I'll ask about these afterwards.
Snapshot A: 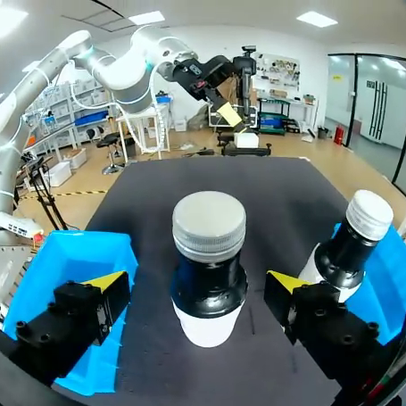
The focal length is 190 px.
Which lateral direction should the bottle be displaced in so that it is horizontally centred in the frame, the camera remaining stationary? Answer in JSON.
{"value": "left"}
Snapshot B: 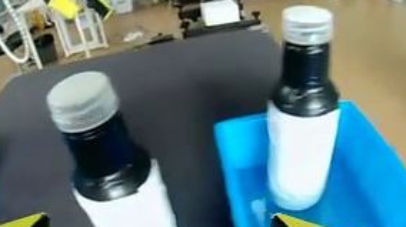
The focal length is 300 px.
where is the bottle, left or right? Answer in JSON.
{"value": "left"}
